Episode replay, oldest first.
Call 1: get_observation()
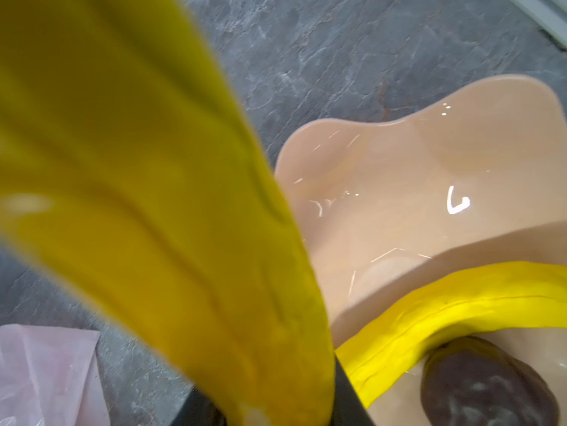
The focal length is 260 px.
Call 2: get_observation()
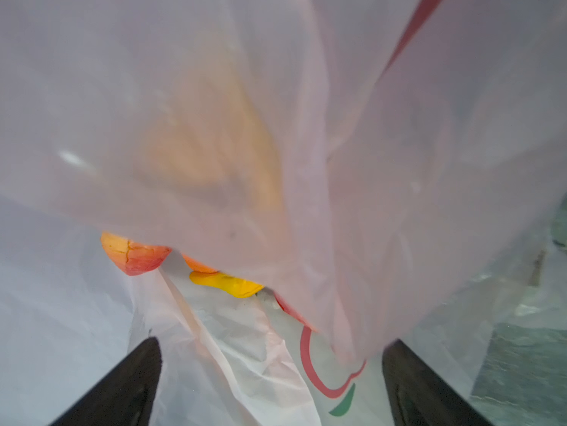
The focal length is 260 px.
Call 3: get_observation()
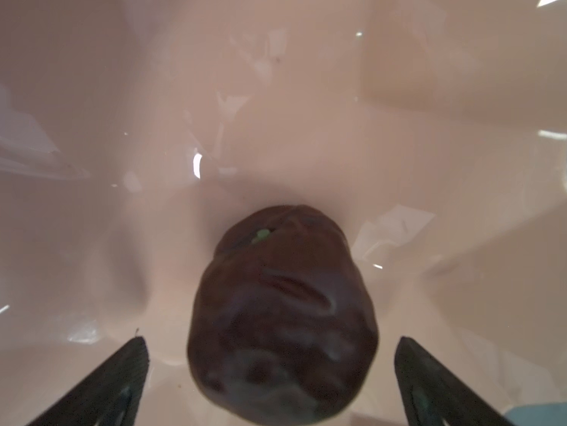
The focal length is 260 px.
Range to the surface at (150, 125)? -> 7.4cm
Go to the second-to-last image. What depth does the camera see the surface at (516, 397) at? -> 15.9cm
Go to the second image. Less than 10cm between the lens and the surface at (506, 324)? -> nope
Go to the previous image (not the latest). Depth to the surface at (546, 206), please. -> 12.6cm
